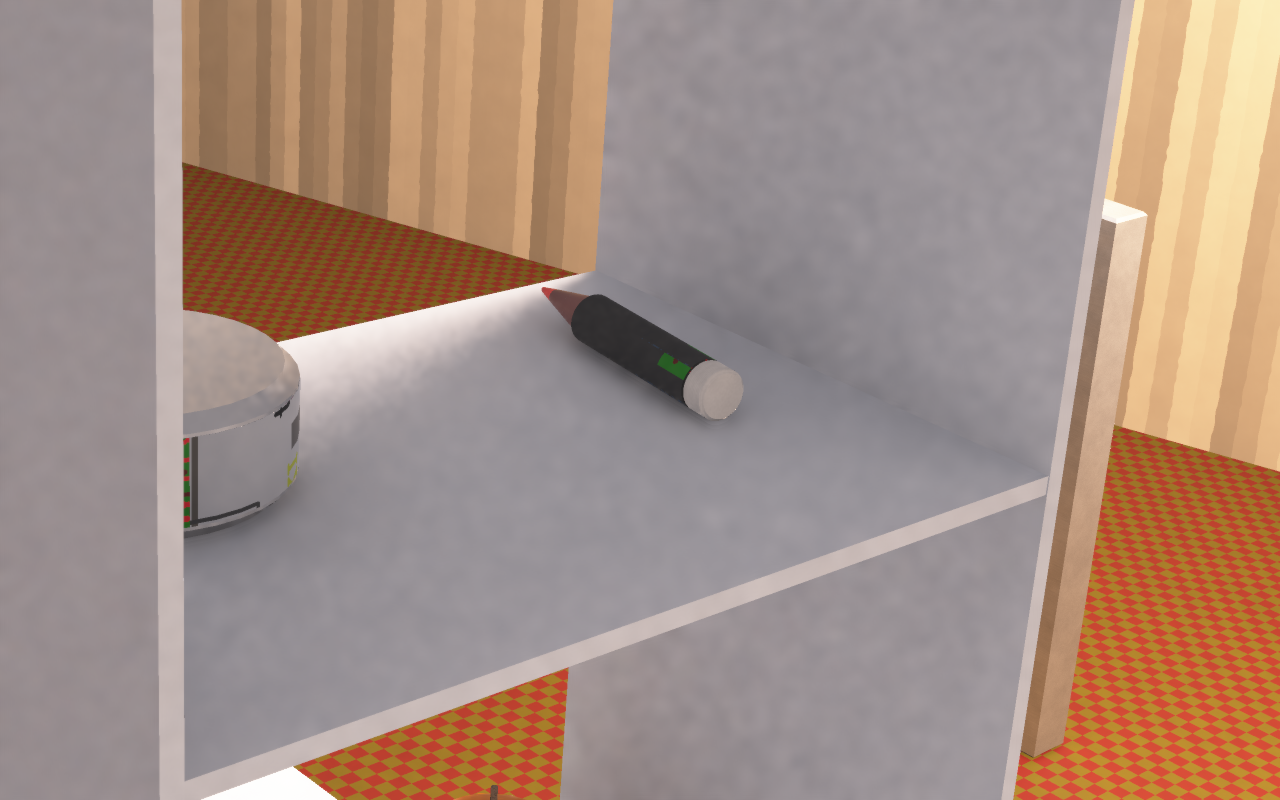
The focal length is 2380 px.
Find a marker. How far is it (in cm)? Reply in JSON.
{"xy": [651, 353], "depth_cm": 72.1}
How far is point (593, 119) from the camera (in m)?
4.440
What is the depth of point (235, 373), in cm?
62.6
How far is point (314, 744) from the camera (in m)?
0.529
